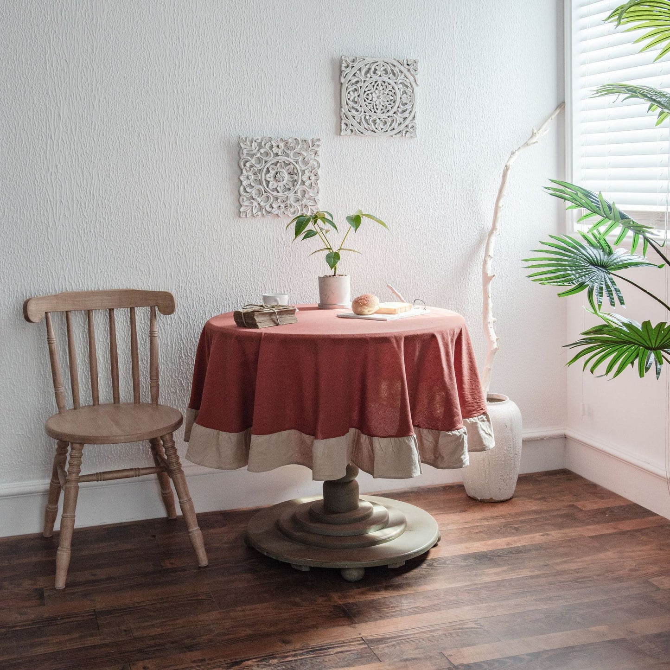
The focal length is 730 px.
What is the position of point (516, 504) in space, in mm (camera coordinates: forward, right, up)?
(2891, 716, -668)

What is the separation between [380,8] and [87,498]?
2.19 meters

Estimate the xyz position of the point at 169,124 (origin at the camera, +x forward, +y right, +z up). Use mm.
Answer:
(2697, -610, 775)

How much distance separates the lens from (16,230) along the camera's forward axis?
2580 millimetres

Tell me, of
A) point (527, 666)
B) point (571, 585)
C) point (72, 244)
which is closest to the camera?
point (527, 666)

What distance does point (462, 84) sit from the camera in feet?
9.91

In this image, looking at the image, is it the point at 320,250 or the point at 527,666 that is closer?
the point at 527,666

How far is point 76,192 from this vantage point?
2.63 meters

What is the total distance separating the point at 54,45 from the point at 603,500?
8.69 feet

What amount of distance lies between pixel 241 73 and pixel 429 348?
4.36 feet

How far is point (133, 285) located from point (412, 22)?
1.51 metres

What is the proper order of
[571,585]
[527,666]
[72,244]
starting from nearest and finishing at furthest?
1. [527,666]
2. [571,585]
3. [72,244]

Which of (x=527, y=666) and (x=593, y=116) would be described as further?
(x=593, y=116)

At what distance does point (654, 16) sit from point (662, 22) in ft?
0.11

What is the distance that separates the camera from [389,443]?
213 centimetres

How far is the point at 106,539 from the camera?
2.62 metres

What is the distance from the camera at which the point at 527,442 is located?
327cm

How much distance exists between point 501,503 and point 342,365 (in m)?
1.16

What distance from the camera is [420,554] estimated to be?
2410mm

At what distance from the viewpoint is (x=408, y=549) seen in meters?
2.38

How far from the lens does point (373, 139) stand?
2934 mm

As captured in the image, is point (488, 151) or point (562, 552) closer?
point (562, 552)

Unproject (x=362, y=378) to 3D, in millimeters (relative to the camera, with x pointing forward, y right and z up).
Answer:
(2137, 81, -126)
